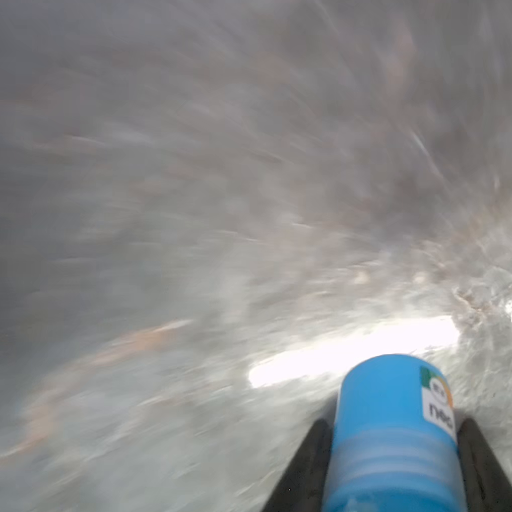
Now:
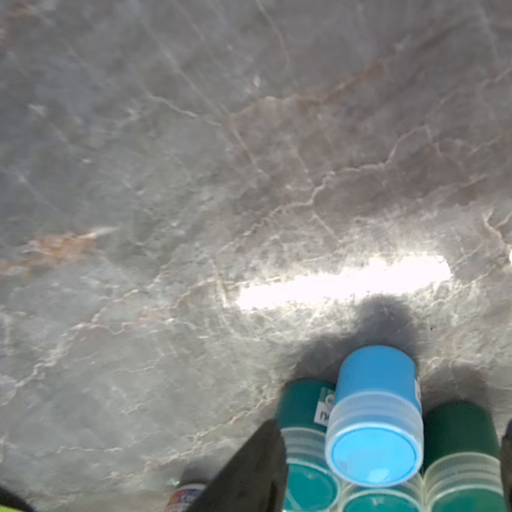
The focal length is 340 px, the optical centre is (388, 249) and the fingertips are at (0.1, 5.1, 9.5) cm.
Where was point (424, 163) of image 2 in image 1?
[406, 257]
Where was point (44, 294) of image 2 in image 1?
[124, 377]
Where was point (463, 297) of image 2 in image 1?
[447, 351]
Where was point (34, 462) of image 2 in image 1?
out of view
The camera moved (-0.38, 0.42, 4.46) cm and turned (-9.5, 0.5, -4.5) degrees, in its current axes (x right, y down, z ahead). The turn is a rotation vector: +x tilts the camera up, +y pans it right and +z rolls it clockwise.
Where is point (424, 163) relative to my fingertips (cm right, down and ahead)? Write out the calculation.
Same point in image 1: (406, 257)
Lens distortion: small, but non-square pixels can throw off triangulation
Depth ≈ 10.5 cm
Right of the camera ≈ 1.1 cm
Down from the camera ≈ -2.5 cm
Offset = (right, down, depth) - fingertips = (1.1, -2.5, 10.5) - (0.1, 5.1, 9.5) = (1.0, -7.6, 1.0) cm
Between the fingers? no
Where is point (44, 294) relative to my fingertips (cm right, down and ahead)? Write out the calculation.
Same point in image 1: (124, 377)
Lens distortion: small
Without the rotation = (124, 377) rotated by (9.5, -0.5, 4.5) degrees = (124, 297)
Parallax in x = 124 - 44 = 80 px
Pixels from centre = 124 - 388 = -264 px
Depth = (focal length * move right - pixels from centre * move ahead) / parallax = (340 * (-0.38) - (-264) * 4.46) / 80 = (-129.2 - (-1177.44)) / 80 = 1048.24 / 80 = 13.1 cm
Right of the camera = (x - centre x) * depth / focal length = (44 - 388) * 13.1 / 340 = -13.3 cm
Down from the camera = (y - centre y) * depth / focal length = (294 - 249) * 13.1 / 340 = 1.7 cm
Offset = (right, down, depth) - fingertips = (-13.3, 1.7, 13.1) - (0.1, 5.1, 9.5) = (-13.4, -3.4, 3.6) cm
Between the fingers? no
